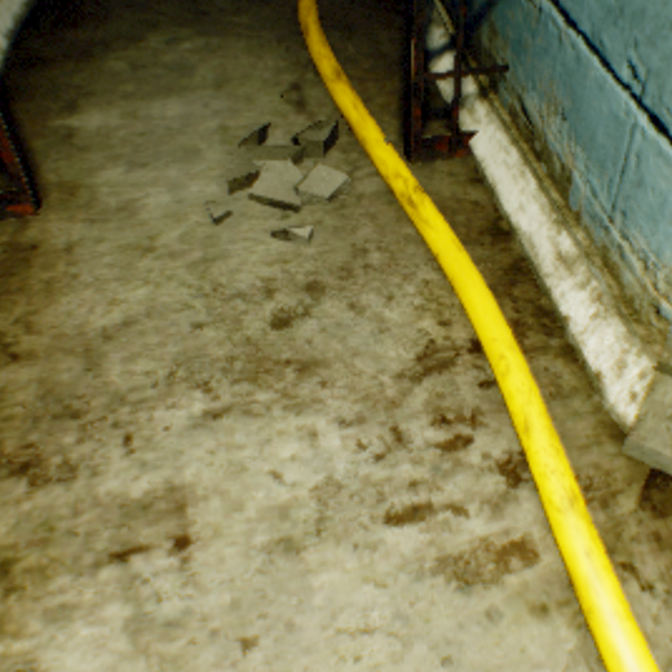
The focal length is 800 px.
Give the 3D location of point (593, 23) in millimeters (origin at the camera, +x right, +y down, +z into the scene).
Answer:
(587, -712, 1728)

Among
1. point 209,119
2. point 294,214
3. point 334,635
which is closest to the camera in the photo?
point 334,635

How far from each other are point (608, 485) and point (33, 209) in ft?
5.70

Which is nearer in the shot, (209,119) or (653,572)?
(653,572)

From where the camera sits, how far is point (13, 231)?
2368 millimetres

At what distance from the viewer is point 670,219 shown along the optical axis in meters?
1.56

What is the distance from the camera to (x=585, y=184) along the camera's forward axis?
1925 mm

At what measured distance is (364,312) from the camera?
2083 millimetres

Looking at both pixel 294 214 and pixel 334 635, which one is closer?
pixel 334 635

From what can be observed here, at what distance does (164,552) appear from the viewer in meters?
1.67

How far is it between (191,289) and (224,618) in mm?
904

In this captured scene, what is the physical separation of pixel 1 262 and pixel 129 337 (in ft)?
1.62

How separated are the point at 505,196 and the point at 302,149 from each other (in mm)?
653

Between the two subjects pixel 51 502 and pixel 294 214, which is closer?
pixel 51 502

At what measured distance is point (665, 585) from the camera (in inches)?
60.7

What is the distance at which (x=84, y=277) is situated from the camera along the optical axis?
2.23 m

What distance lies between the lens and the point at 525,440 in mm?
1708

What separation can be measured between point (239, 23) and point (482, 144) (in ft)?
4.28

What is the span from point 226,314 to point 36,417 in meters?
0.50

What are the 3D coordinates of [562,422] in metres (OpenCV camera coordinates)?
(0.53, 0.19, 1.81)

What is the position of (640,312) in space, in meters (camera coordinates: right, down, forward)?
(0.70, -0.06, 1.76)

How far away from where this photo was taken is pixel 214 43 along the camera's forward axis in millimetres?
3096

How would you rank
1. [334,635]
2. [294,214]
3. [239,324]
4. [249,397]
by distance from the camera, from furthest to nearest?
[294,214]
[239,324]
[249,397]
[334,635]
